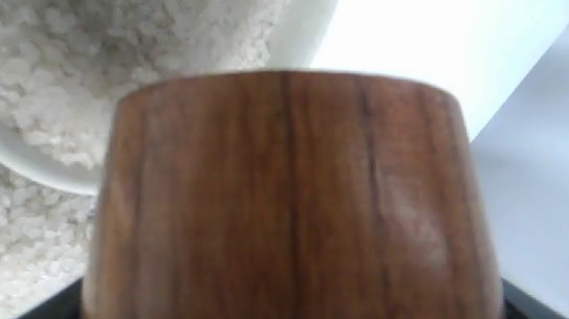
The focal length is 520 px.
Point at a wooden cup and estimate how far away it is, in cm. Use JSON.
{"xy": [285, 265], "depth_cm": 7.0}
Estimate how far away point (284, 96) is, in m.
0.075
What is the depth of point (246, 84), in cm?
7.5
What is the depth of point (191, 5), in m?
0.152
